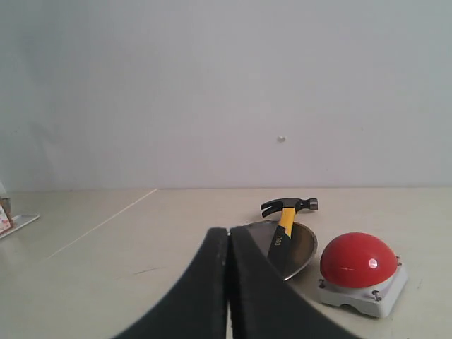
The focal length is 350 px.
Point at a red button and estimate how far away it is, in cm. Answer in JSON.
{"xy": [357, 260], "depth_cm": 42.1}
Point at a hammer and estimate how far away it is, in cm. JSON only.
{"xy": [289, 206], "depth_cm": 67.7}
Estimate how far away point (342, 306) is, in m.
0.44
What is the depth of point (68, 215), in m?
1.18
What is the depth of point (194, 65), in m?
0.83
